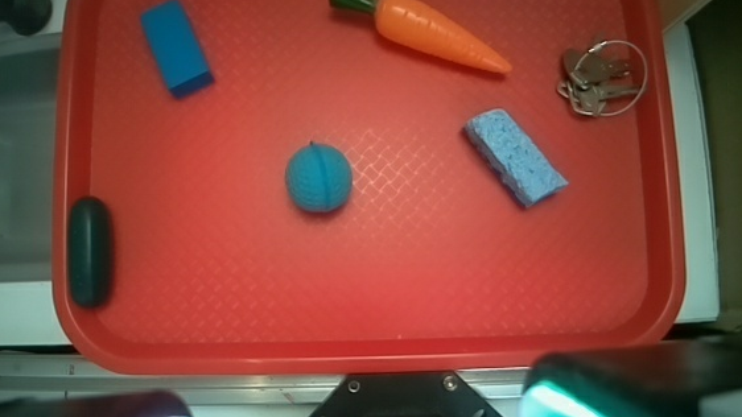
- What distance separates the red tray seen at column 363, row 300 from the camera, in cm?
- 28.1 cm
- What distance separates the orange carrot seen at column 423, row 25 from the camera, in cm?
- 27.1 cm
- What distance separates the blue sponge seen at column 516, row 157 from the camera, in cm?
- 26.8 cm
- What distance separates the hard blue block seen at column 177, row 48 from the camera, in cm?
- 27.4 cm
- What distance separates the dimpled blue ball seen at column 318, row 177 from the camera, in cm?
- 25.3 cm
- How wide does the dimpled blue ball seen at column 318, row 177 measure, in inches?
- 1.5 in
